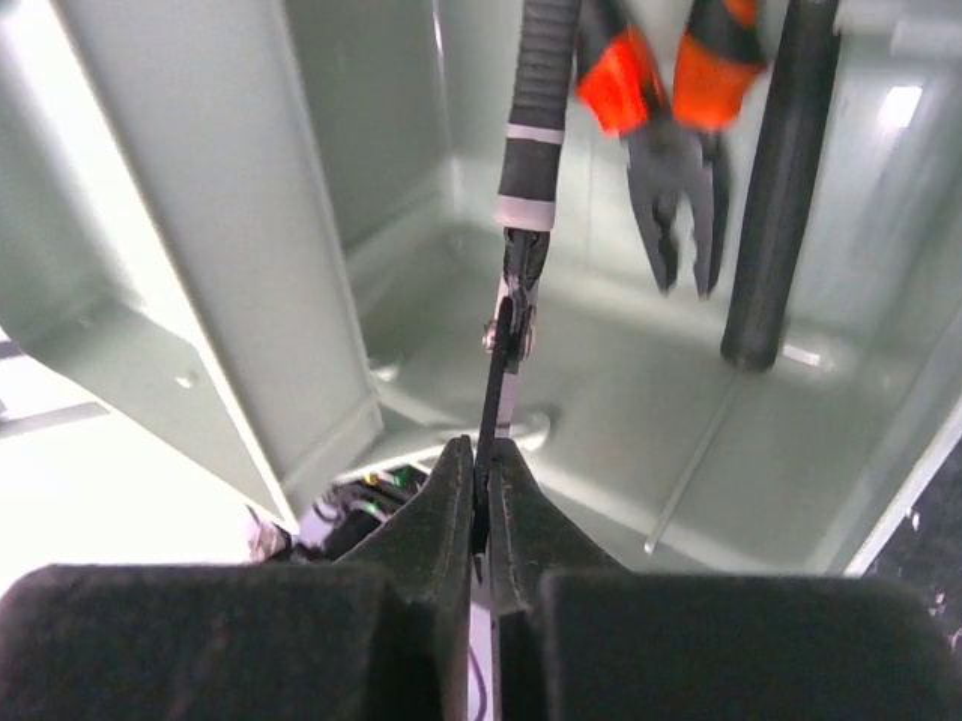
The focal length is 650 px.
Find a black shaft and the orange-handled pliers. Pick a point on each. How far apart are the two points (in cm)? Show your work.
Black shaft: at (771, 197), depth ≈ 20.3 cm
Orange-handled pliers: at (678, 167), depth ≈ 21.4 cm
Gap in the image plane ≈ 2.9 cm
Depth gap = 21.4 − 20.3 = 1.1 cm
Straight-line distance = √(gap in the image plane² + depth gap²) = √(2.9² + 1.1²) = 3.1 cm
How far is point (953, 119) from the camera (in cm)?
17.6
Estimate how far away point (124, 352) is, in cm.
25.2
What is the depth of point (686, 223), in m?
0.241
